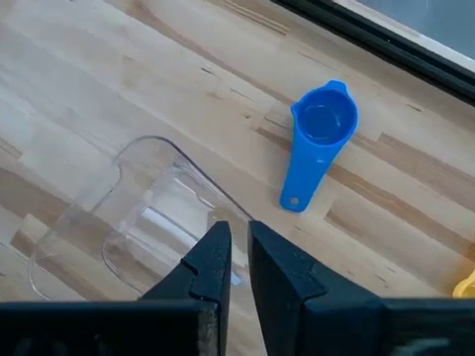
How far forward must the end effector still travel before its fingertips come level with the blue cup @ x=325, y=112? Answer in centimeters.
23.9
Which way is the blue cup from the gripper, left or right?
right
